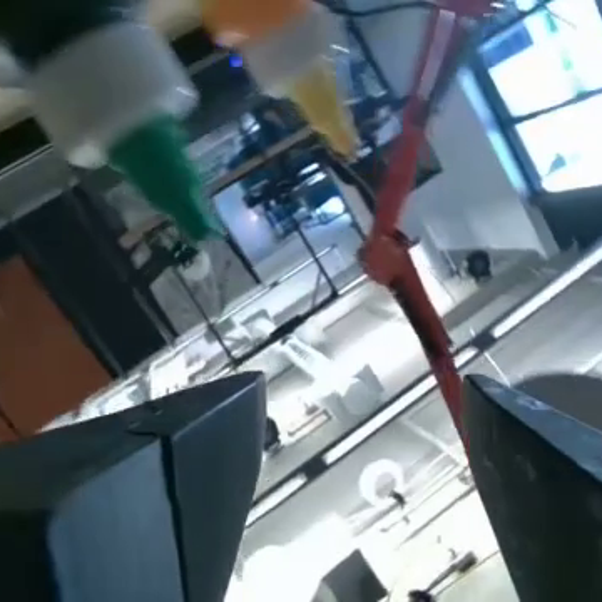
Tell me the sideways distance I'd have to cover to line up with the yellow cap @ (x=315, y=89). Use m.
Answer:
left 0.012 meters
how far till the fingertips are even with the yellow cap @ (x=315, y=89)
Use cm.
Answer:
7.5 centimeters
